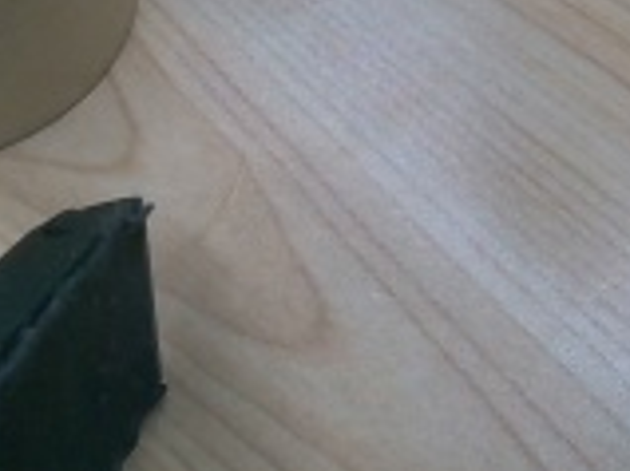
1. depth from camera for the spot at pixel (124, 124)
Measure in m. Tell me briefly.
The spot at pixel (124, 124) has a depth from the camera of 0.122 m.
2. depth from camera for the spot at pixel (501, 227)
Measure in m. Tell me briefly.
The spot at pixel (501, 227) has a depth from the camera of 0.110 m.
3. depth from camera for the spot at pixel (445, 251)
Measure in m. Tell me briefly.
The spot at pixel (445, 251) has a depth from the camera of 0.109 m.
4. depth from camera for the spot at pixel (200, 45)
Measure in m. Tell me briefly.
The spot at pixel (200, 45) has a depth from the camera of 0.127 m.
